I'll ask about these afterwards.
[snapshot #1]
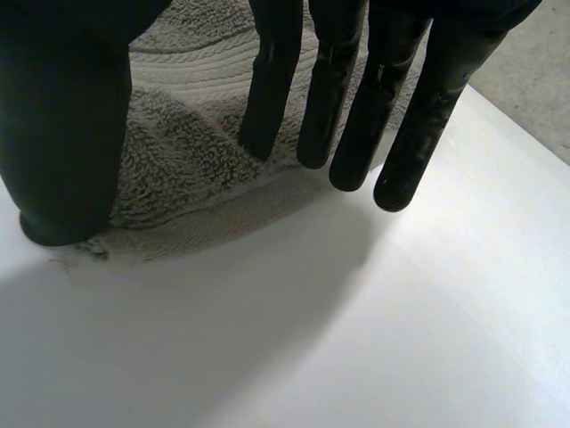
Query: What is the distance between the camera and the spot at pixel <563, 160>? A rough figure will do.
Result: 55 centimeters
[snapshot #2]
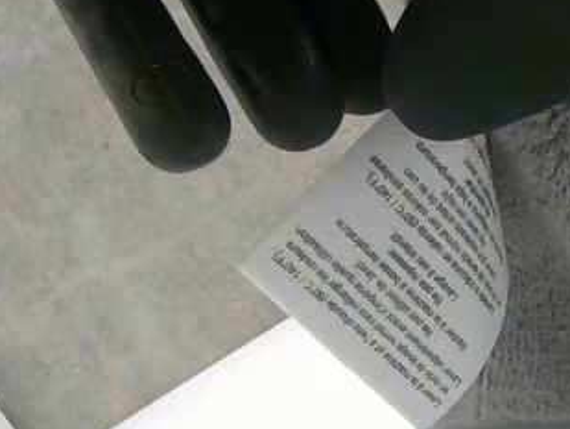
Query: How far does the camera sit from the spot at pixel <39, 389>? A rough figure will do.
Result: 69 centimeters
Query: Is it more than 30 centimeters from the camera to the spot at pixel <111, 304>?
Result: yes
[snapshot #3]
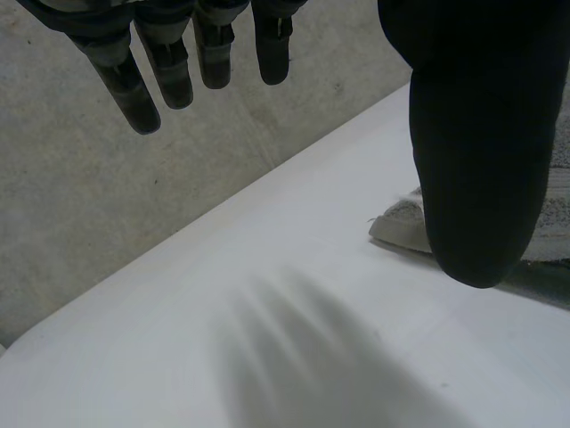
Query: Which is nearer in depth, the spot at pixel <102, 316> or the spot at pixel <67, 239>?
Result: the spot at pixel <102, 316>
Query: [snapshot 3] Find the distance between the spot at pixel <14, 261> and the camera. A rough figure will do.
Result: 57 centimeters
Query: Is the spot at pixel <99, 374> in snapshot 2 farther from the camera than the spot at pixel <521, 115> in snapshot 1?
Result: yes
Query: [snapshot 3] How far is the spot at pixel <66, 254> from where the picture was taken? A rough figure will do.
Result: 60 centimeters
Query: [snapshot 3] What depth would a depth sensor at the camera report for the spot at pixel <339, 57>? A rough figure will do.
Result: 73 centimeters
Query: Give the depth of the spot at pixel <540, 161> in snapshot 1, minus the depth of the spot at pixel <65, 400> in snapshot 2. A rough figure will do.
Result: -20 centimeters
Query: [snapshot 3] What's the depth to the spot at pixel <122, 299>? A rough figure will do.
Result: 52 centimeters
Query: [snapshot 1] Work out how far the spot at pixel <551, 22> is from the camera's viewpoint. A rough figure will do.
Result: 51 centimeters
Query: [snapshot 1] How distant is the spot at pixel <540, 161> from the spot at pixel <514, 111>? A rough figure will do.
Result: 12 centimeters
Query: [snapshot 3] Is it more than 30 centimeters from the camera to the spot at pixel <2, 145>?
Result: yes
